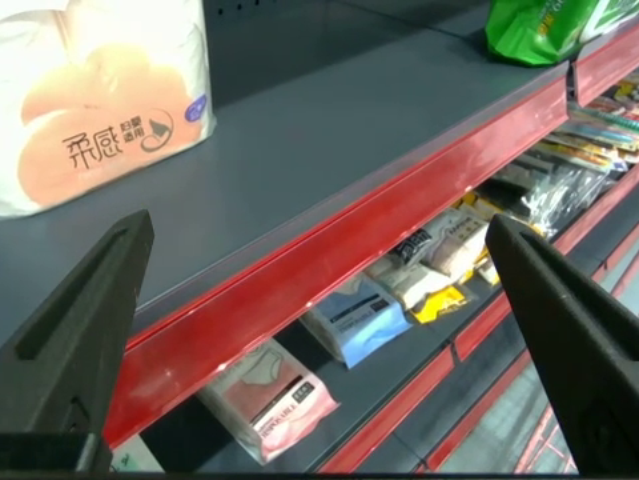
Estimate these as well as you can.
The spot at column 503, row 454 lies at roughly 1027 millimetres from the camera.
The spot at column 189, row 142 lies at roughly 285 millimetres from the camera.
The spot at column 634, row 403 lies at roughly 76 millimetres from the camera.
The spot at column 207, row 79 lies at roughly 277 millimetres from the camera.
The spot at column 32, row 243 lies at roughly 225 millimetres from the camera.
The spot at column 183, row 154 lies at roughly 286 millimetres from the camera.
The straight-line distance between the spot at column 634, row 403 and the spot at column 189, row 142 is 267 millimetres.
